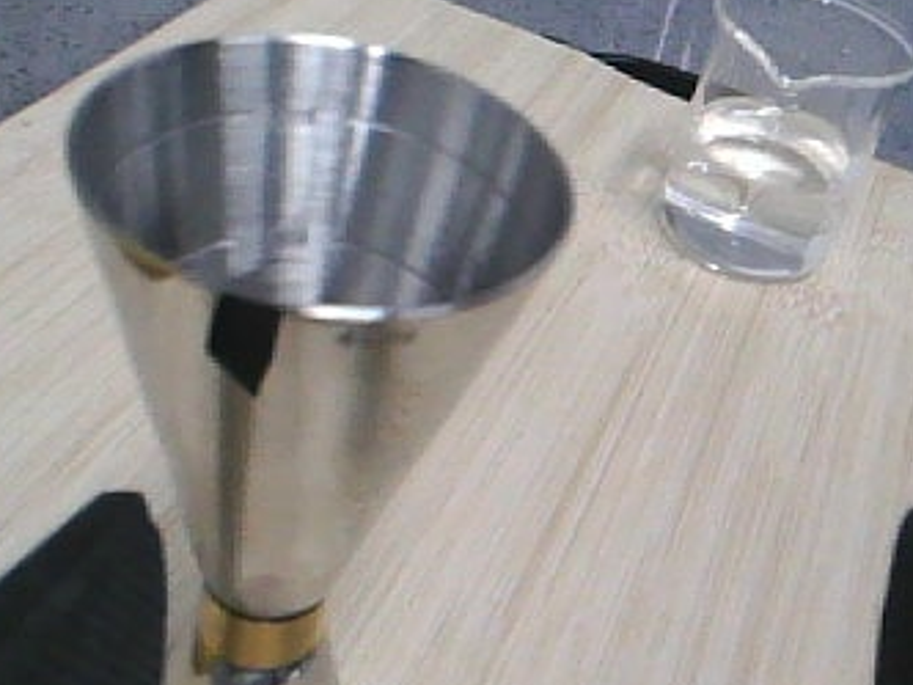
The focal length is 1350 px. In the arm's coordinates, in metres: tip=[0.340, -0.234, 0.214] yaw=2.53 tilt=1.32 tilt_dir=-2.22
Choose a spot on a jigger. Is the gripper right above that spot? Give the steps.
Jigger: at (323, 221)
Where the gripper would land: below the image
Error right in the image ≈ -0.023 m
Error up in the image ≈ 0.044 m
Image right, in the arm's axes = (cos(yaw), sin(yaw)) = (cos(2.53), sin(2.53)) = (-0.819, 0.574)
Image up, in the arm's axes = (-sin(yaw), cos(yaw)) = (-0.574, -0.819)
Move = error right · image right + error up · image up = -0.023 · (-0.819, 0.574) + 0.044 · (-0.574, -0.819) = (-0.006, -0.049) m
New position = tip + move = (0.340, -0.234) + (-0.006, -0.049) = (0.334, -0.283) m
Length of the move = √((-0.006)² + (-0.049)²) = 0.049 m
Lined up (within 0.02 m)? 0.049 ≥ 0.02, so no
